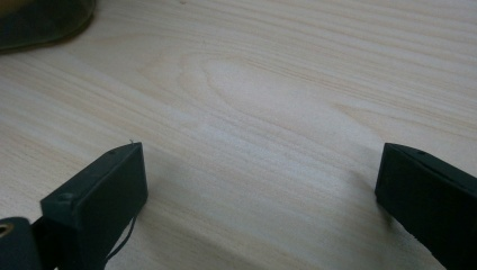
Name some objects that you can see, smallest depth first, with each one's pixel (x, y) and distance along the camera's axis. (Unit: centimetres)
1. dark green object: [435, 201], 7.0 cm
2. dark green object: [38, 23], 13.0 cm

